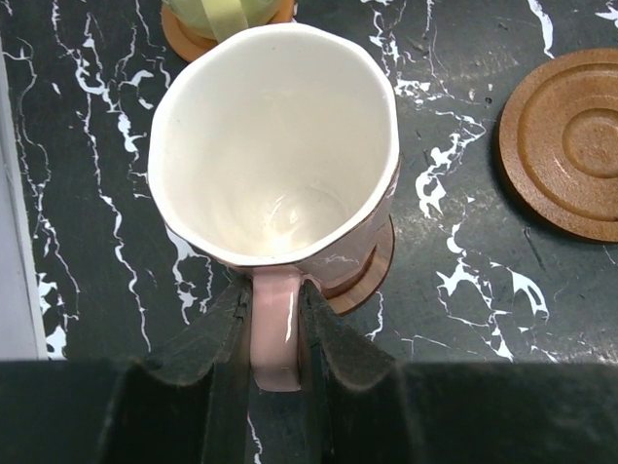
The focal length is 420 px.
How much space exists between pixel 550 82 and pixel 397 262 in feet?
0.436

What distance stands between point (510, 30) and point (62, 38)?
300mm

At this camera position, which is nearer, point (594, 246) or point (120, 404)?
point (120, 404)

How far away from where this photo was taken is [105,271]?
0.830 feet

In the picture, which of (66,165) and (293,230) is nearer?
(293,230)

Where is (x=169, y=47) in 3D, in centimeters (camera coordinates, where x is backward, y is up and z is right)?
(-28.0, 12.5, -9.5)

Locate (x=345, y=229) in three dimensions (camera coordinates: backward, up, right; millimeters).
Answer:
(-113, 1, 10)

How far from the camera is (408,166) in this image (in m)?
0.251

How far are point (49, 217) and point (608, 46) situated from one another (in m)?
0.359

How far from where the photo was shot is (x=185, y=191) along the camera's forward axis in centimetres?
14.0

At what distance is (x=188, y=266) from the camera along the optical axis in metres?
0.250

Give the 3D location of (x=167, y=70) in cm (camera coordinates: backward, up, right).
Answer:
(-27.6, 10.8, -9.5)

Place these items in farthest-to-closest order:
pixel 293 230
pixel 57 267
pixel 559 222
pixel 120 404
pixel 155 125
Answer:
pixel 57 267
pixel 559 222
pixel 293 230
pixel 155 125
pixel 120 404

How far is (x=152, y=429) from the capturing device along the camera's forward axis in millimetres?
34

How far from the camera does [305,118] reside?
157 millimetres

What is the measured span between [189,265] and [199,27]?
0.141m

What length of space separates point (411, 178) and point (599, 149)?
0.101 metres

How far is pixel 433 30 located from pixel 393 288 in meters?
0.162

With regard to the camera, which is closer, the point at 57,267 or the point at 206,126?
the point at 206,126

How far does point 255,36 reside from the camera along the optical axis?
0.132 metres

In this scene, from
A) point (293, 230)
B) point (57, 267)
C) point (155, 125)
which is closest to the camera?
point (155, 125)

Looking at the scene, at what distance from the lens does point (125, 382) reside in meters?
0.031

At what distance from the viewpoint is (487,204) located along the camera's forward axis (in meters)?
0.243
